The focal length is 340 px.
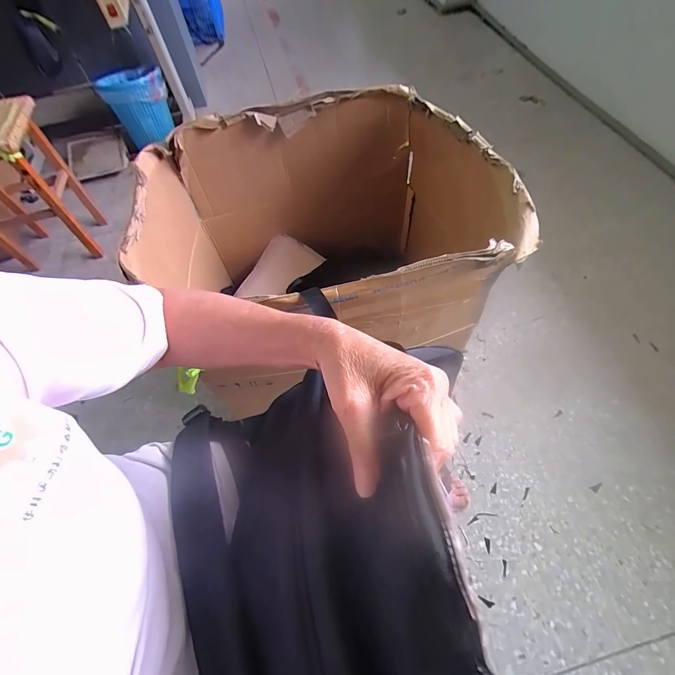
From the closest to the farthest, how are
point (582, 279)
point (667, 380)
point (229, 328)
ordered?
point (229, 328) < point (667, 380) < point (582, 279)

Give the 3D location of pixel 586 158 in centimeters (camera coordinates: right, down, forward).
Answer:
(116.8, -84.0, 161.6)

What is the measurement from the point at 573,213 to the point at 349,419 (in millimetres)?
1572

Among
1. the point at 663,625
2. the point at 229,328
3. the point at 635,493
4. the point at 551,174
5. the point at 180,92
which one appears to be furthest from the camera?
the point at 180,92

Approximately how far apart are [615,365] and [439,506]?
3.919 ft

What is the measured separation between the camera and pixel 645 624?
0.74m

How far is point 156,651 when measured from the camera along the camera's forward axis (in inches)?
10.13

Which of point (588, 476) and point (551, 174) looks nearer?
point (588, 476)

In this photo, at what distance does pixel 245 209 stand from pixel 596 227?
1291mm

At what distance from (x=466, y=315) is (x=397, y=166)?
0.50m

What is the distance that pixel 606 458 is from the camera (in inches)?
35.83

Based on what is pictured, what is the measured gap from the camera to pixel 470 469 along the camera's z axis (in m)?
0.91

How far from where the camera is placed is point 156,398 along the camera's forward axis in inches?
43.72

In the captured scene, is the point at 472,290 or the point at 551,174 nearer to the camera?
the point at 472,290

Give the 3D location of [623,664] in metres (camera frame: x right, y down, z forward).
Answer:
(0.587, 0.670, 0.706)

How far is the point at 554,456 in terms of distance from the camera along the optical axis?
3.020 ft

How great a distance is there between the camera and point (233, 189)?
943 millimetres

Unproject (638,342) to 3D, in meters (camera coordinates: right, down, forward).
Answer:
(0.942, 0.016, 1.079)

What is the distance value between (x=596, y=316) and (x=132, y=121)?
2263mm

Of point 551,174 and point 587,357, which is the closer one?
point 587,357

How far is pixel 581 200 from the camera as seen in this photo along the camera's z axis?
142.6 centimetres

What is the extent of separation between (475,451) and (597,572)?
350mm

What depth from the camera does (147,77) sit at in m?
1.73
